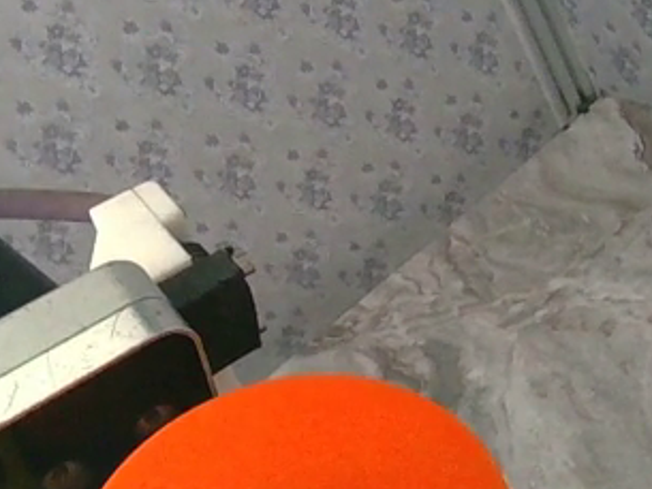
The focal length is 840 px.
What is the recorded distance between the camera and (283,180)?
838 mm

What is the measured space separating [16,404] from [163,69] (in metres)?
0.658

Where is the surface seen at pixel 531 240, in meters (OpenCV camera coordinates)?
(0.189, -0.004, 0.780)

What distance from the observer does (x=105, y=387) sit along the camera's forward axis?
0.133m

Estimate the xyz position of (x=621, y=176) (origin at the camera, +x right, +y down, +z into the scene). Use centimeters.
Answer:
(27.2, -6.3, 78.3)

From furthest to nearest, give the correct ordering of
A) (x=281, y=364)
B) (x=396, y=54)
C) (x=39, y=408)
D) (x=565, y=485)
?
(x=281, y=364)
(x=396, y=54)
(x=565, y=485)
(x=39, y=408)

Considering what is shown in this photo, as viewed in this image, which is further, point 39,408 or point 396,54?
point 396,54

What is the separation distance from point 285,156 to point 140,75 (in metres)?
0.167

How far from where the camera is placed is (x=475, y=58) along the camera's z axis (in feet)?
2.909

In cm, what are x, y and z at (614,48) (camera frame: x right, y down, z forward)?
(28.7, -19.6, 84.1)

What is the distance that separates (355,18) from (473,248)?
9.90 inches

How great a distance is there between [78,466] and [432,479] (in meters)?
0.070

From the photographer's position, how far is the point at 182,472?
9.8cm

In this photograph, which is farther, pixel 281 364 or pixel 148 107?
pixel 281 364

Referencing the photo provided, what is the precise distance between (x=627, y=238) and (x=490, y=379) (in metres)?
0.173

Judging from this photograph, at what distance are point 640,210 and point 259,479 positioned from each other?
0.701 metres

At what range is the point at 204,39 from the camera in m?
0.758

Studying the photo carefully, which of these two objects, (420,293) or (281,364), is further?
(281,364)

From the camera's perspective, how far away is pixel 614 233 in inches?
28.75

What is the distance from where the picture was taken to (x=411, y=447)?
0.316 feet

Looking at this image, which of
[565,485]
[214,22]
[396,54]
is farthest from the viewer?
[396,54]

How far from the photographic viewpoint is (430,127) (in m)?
0.891

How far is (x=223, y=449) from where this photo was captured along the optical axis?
10.0 cm
